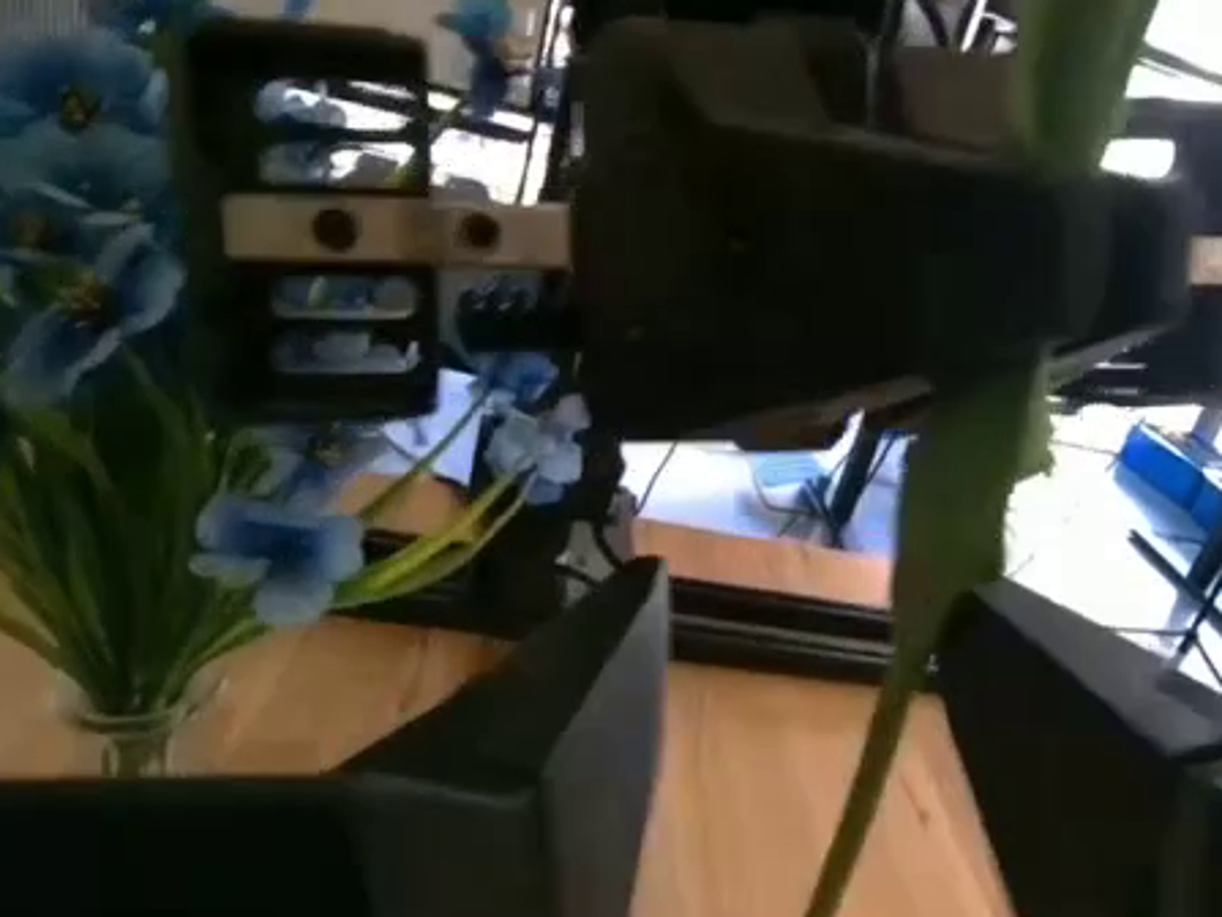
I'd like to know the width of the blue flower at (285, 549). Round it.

3cm.

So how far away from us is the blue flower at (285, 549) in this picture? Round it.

20cm.

